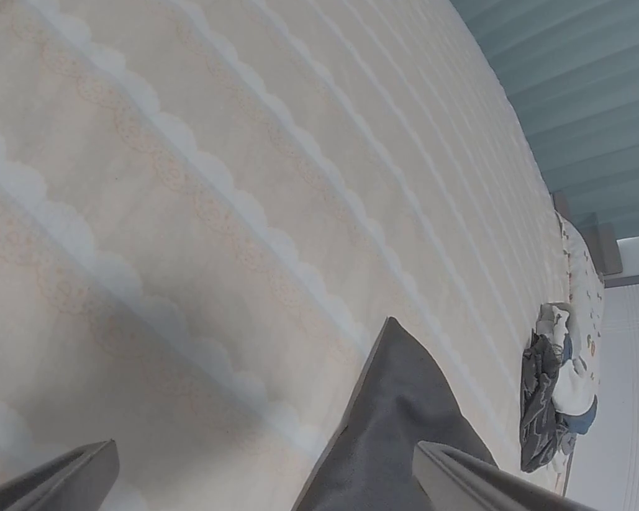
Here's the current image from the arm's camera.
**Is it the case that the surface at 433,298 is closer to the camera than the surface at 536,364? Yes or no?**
yes

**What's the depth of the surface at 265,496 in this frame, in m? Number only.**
0.142

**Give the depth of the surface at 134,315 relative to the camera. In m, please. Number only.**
0.120

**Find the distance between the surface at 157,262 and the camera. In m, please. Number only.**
0.132

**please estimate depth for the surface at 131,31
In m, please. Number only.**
0.144

